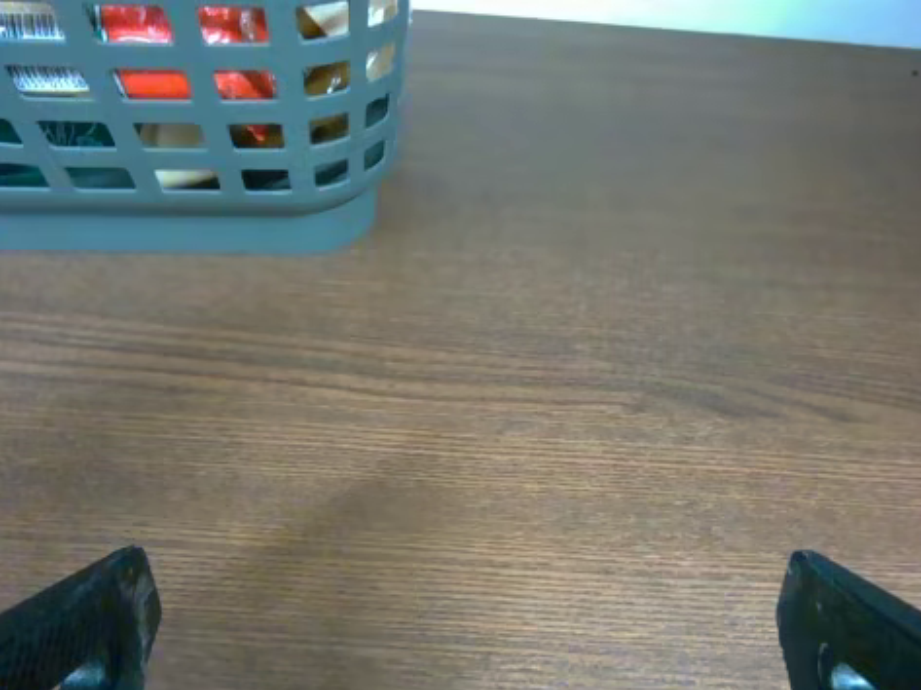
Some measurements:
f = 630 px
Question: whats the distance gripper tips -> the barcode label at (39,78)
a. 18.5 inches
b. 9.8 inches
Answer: b.

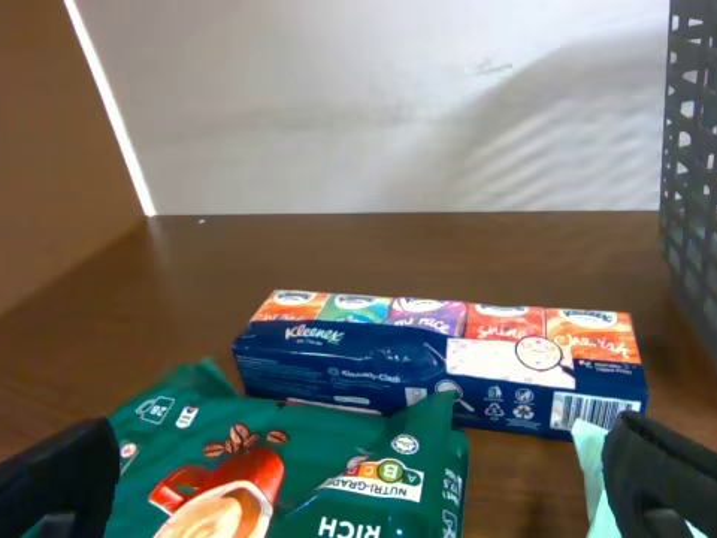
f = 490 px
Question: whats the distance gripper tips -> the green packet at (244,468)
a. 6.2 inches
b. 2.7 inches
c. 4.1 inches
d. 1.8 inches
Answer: a.

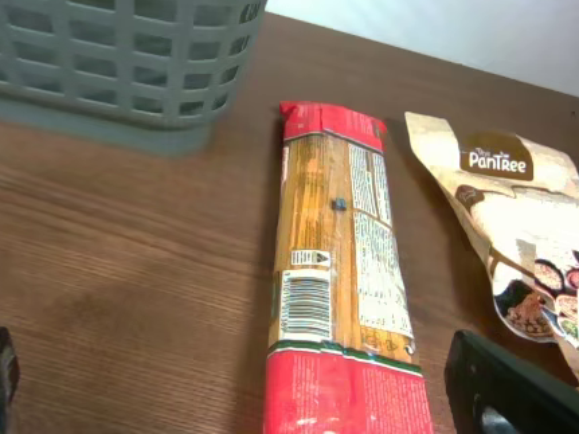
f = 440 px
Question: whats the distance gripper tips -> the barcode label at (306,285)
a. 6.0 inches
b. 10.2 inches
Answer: a.

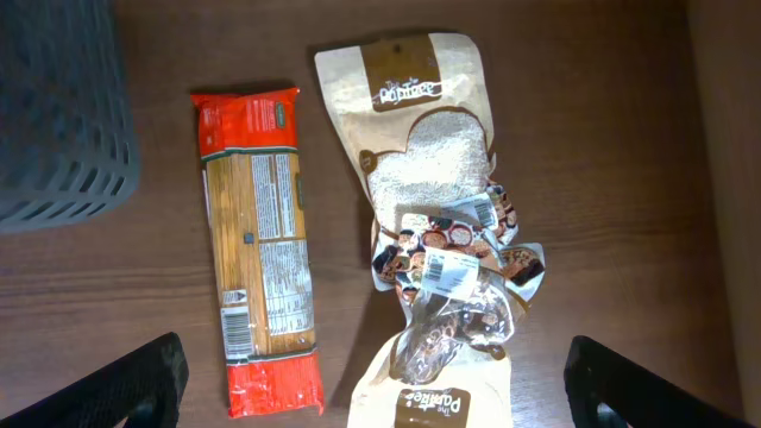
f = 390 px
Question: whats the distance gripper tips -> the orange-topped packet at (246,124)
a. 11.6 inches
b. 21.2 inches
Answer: a.

